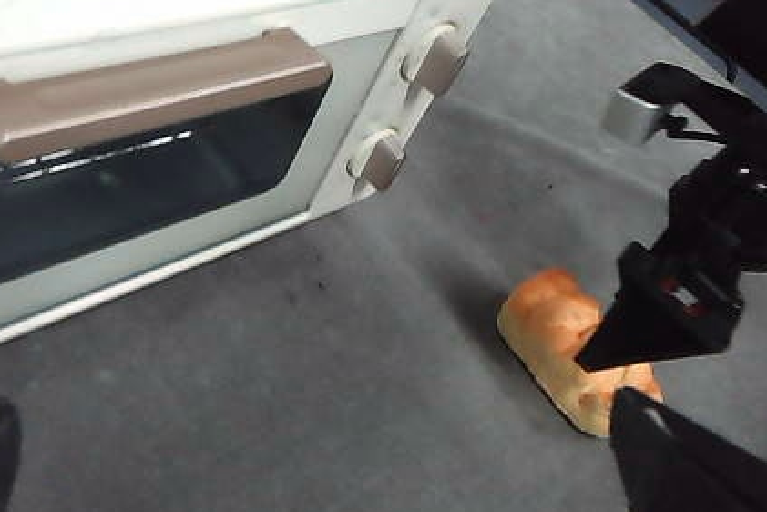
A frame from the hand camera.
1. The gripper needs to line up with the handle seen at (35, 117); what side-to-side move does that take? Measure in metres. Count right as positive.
-0.084
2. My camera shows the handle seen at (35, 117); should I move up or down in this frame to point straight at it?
up
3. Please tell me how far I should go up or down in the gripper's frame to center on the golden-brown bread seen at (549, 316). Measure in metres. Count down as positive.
0.160
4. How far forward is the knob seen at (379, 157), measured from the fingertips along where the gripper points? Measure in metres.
0.344
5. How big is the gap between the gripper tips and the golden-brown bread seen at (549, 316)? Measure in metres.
0.404
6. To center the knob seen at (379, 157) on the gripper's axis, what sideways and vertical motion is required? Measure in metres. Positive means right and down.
(0.034, 0.060)
